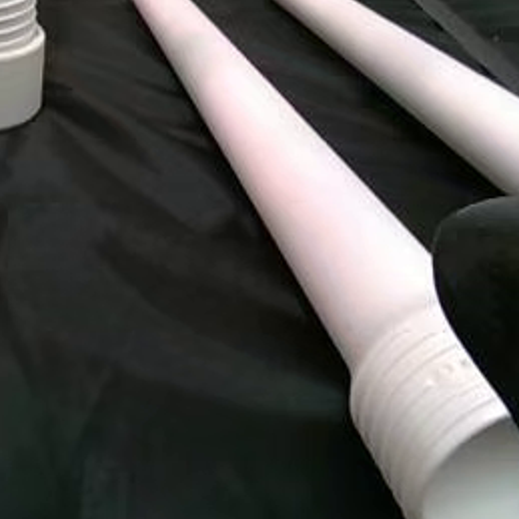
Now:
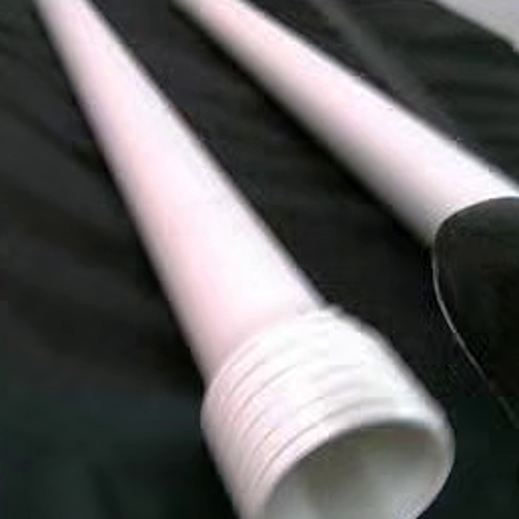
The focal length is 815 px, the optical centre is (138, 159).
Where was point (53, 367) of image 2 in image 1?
[187, 354]
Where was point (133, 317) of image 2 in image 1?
[261, 306]
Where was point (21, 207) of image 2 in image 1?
[139, 199]
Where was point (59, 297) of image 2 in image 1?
[185, 286]
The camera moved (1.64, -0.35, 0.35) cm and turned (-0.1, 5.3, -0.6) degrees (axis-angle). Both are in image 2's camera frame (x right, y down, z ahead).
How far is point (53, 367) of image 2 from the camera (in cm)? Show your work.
Match in image 1: (187, 354)
Lens distortion: small
Corrected for the turn = (187, 354) rotated by (0.1, -5.3, 0.6) degrees = (110, 352)
Shift in x = 110 - 53 = 57 px
Pixels from centre = 110 - 138 = -28 px
Depth = (focal length * move right - pixels from centre * move ahead) / shift = (815 * 1.64 - (-28) * 0.35) / 57 = (1336.6 - (-9.8)) / 57 = 1346.4 / 57 = 23.6 cm
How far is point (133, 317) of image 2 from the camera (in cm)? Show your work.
Match in image 1: (261, 306)
Lens distortion: small
Corrected for the turn = (261, 306) rotated by (0.1, -5.3, 0.6) degrees = (183, 304)
Shift in x = 183 - 133 = 50 px
Pixels from centre = 183 - 138 = 45 px
Depth = (focal length * move right - pixels from centre * move ahead) / shift = (815 * 1.64 - 45 * 0.35) / 50 = (1336.6 - 15.75) / 50 = 1320.85 / 50 = 26.4 cm
